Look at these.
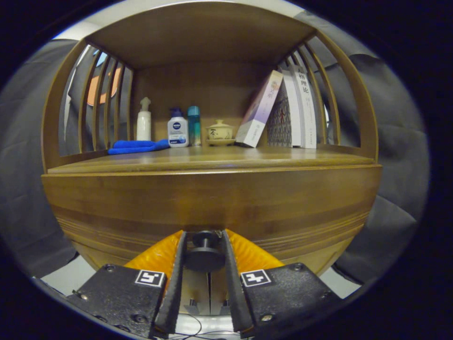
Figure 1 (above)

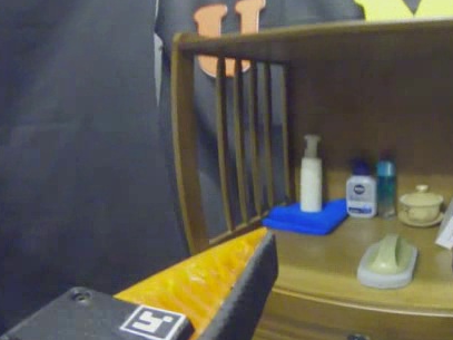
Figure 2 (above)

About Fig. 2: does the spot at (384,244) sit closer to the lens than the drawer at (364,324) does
Nope

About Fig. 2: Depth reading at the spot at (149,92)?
Close to 141.9 cm.

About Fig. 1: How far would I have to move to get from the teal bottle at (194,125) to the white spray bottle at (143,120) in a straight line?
That's roughly 16.1 cm.

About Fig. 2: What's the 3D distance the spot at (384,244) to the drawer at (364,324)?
Around 14.4 cm.

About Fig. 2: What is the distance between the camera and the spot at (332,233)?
Its depth is about 65.3 cm.

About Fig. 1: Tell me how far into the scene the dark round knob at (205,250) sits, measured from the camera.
10.4 cm.

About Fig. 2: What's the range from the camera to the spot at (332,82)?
Close to 70.8 cm.

